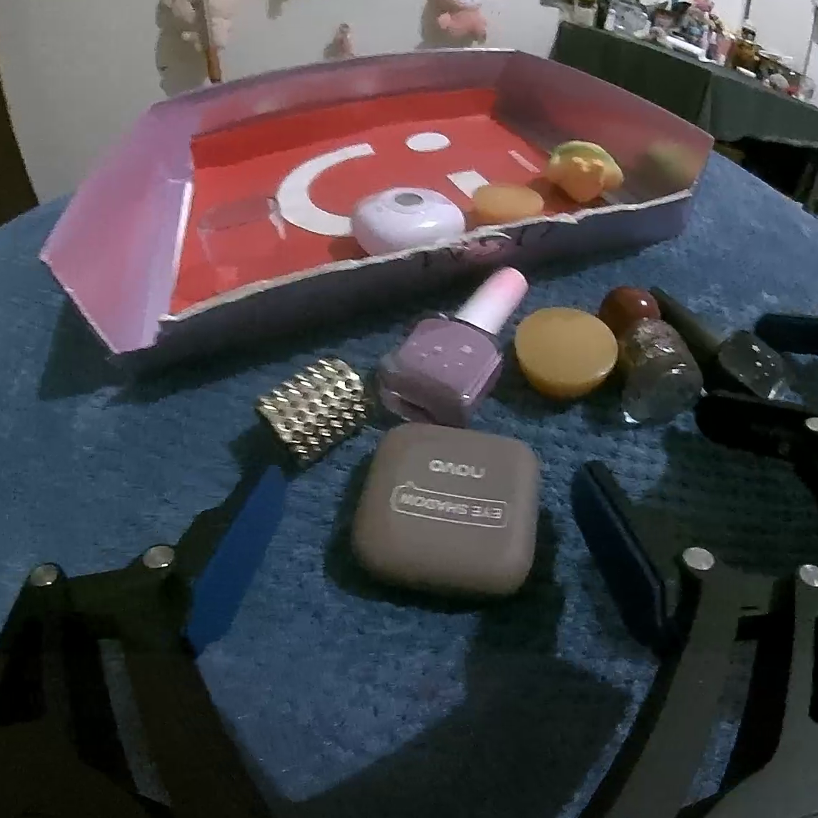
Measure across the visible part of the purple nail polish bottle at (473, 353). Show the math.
Actual size ≈ 3.2 cm
Edge pixels: (424, 320), (500, 372)
Size in pixels = √((500 − 424)² + (372 − 320)²) = 92 px
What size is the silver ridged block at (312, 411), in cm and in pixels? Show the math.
Actual size ≈ 3.1 cm
Edge pixels: (277, 436), (361, 377)
Size in pixels = √((361 − 277)² + (436 − 377)²) = 103 px
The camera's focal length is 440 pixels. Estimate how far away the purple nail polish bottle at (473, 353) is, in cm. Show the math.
Distance from the camera = focal length × actual size / size in pixels = 440 × 3.2 / 92 = 15.3 cm
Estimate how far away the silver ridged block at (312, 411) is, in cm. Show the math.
Distance from the camera = focal length × actual size / size in pixels = 440 × 3.1 / 103 = 13.2 cm
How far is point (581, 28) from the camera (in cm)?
112.2
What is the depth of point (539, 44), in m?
1.260
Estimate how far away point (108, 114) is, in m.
0.905
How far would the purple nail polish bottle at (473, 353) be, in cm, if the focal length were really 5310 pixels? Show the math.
Distance from the camera = focal length × actual size / size in pixels = 5310 × 3.2 / 92 = 184.7 cm
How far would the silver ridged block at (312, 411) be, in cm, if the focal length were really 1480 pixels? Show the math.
Distance from the camera = focal length × actual size / size in pixels = 1480 × 3.1 / 103 = 44.5 cm
